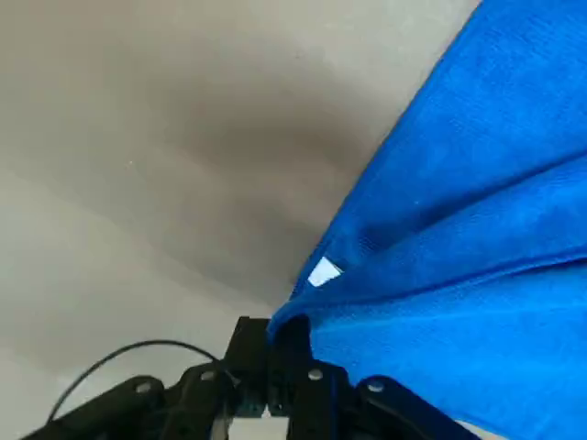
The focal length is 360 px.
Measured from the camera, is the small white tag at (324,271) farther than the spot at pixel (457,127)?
yes
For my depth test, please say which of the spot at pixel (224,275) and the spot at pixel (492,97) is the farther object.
the spot at pixel (224,275)
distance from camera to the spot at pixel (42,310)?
273 millimetres
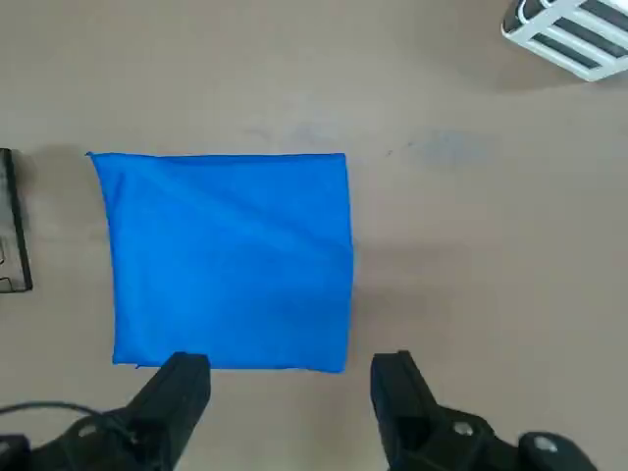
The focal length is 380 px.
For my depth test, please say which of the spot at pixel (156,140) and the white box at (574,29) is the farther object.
the spot at pixel (156,140)
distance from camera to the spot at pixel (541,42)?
522 millimetres
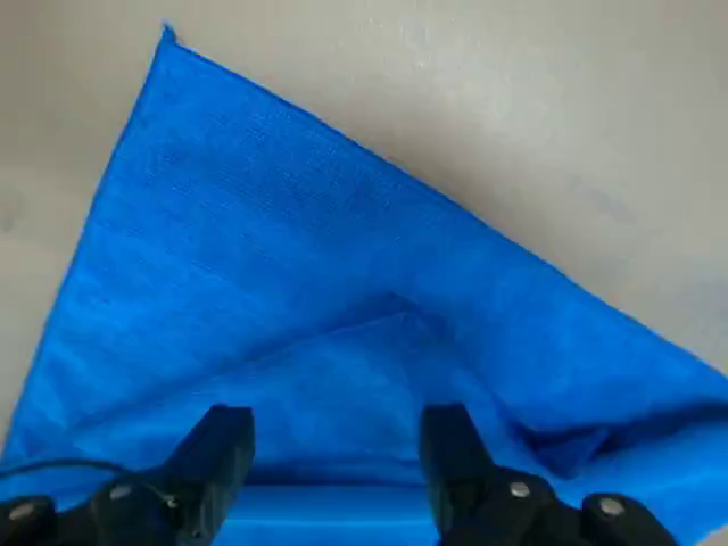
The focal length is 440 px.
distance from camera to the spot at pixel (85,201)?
219 millimetres
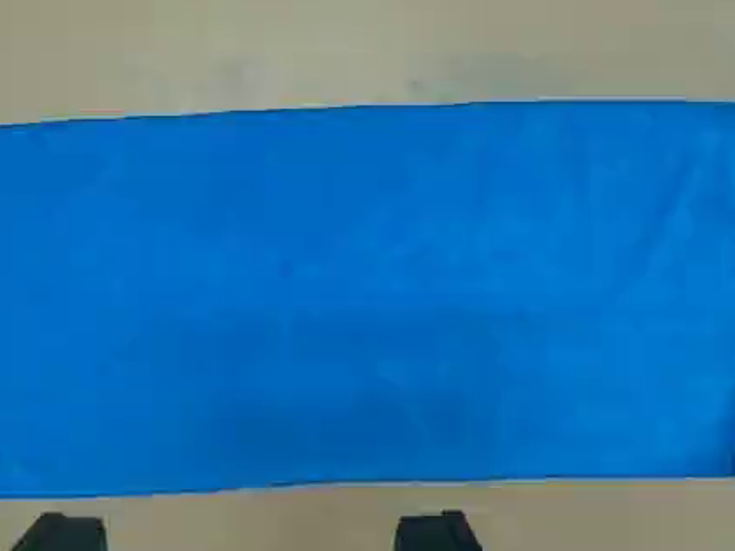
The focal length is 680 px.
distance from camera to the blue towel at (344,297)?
612 millimetres
